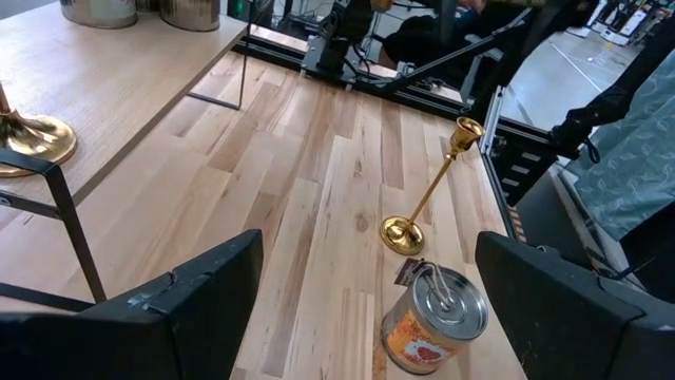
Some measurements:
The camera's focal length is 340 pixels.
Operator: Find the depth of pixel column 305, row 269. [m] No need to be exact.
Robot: ~0.42 meters
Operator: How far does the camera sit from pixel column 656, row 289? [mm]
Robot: ~1858 millimeters
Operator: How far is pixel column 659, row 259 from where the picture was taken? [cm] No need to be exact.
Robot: ~186 centimeters
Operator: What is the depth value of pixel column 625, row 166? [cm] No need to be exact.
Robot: ~217 centimeters
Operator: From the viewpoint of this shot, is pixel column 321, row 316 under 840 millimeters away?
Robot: yes
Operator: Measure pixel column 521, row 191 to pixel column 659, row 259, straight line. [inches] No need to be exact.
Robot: ~64 inches
